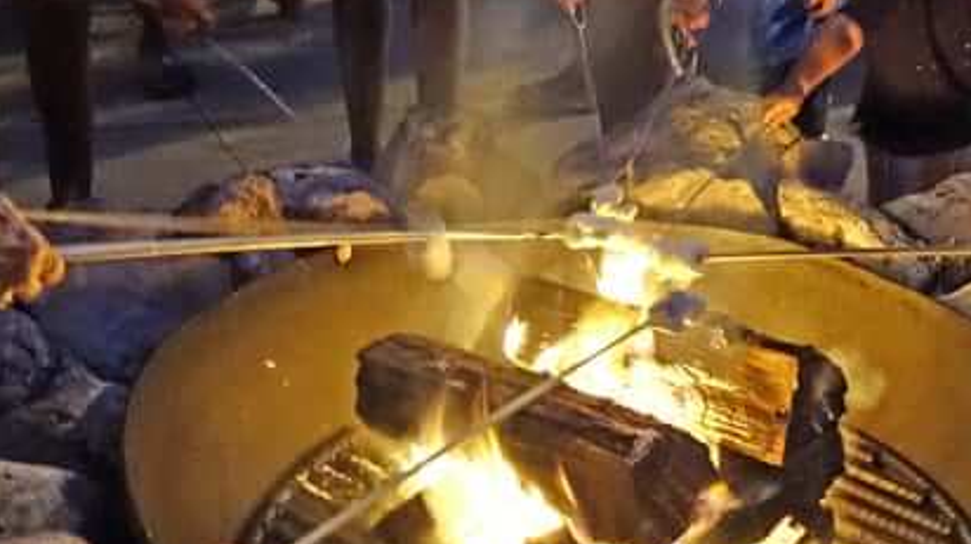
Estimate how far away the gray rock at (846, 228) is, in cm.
318.4
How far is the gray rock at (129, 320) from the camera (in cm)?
285.2
